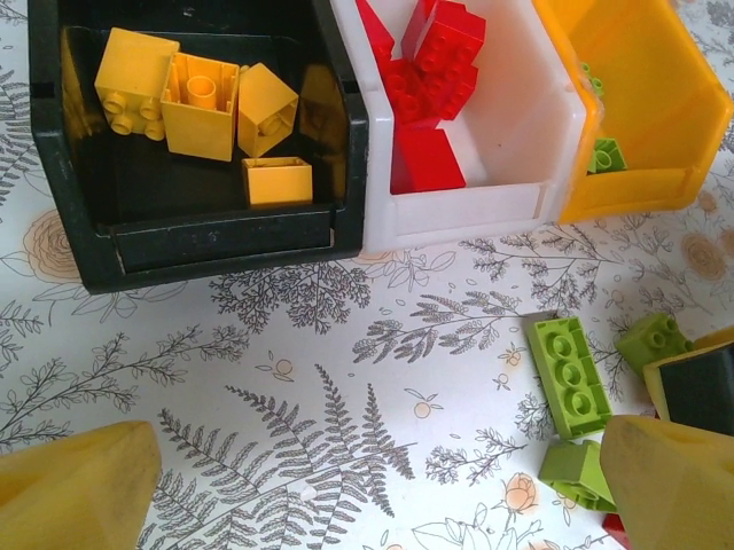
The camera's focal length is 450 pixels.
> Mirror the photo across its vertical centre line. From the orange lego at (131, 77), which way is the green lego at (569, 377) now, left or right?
left
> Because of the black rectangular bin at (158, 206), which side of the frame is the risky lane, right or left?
left
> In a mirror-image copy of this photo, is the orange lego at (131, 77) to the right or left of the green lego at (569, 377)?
right
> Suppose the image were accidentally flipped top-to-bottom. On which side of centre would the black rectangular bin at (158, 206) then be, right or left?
left
